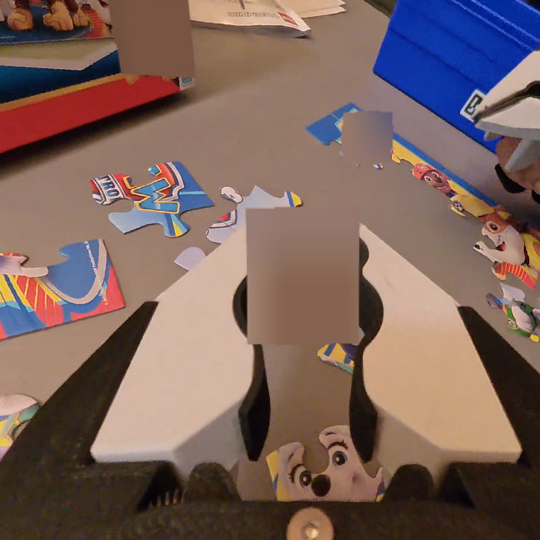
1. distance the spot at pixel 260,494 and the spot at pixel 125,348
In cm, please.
About 11.4 centimetres.
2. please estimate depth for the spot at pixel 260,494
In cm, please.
Approximately 16.7 centimetres.
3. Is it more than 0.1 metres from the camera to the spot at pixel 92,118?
yes
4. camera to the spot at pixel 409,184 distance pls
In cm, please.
33.4 centimetres.
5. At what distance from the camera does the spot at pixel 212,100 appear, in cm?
Approximately 32.8 centimetres.
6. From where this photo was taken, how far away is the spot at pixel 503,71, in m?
I'd say 0.362 metres.
